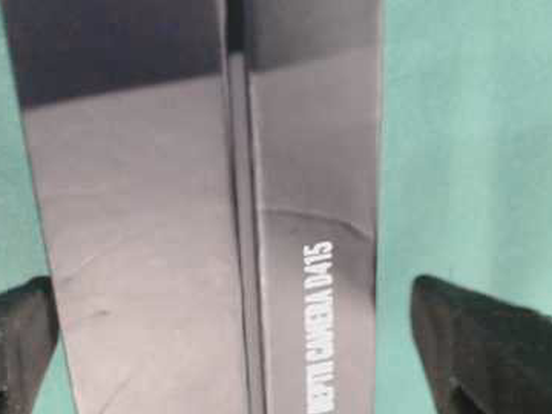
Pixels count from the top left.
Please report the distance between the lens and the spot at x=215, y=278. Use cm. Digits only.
15.6
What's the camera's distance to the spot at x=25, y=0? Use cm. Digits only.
12.9
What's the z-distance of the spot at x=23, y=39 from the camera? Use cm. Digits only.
13.2
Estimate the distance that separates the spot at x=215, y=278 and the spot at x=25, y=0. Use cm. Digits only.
5.3
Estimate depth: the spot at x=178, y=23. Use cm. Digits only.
13.5
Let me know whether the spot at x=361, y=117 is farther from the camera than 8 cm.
Yes
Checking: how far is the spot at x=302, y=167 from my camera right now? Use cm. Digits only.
15.0
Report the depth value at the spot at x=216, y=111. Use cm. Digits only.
14.2
